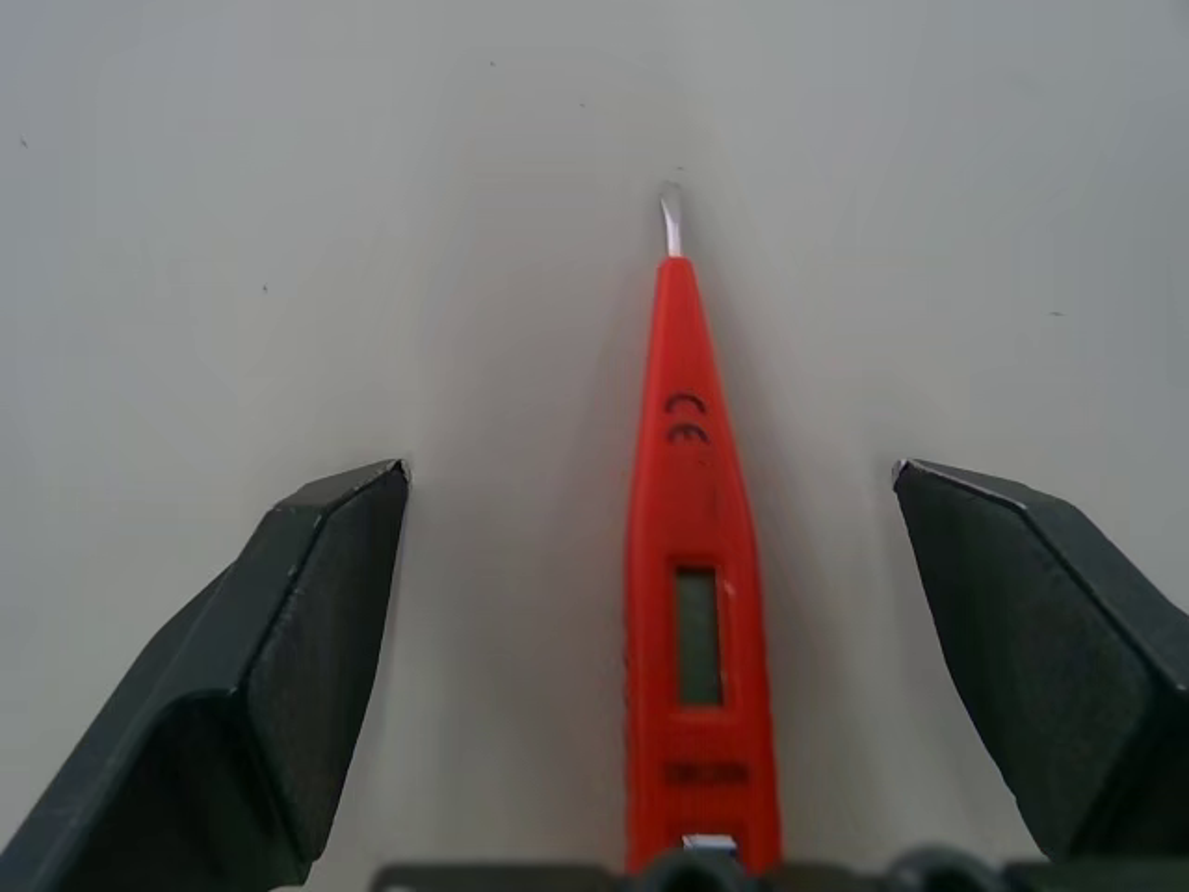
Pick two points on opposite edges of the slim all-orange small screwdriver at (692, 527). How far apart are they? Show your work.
Actual size: about 1.6 cm
Edge pixels: (629, 528), (753, 527)
Apparent size = sqrt((753 - 629)^2 + (528 - 527)^2) = 124 px
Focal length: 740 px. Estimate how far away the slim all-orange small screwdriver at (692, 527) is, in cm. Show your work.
Depth = focal length * actual size / apparent size = 740 * 1.6 / 124 = 9.5 cm
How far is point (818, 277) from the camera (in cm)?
12.5
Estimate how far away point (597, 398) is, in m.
0.11
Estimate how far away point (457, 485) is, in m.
0.11
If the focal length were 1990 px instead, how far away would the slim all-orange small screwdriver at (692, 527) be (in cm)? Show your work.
Depth = focal length * actual size / apparent size = 1990 * 1.6 / 124 = 25.7 cm
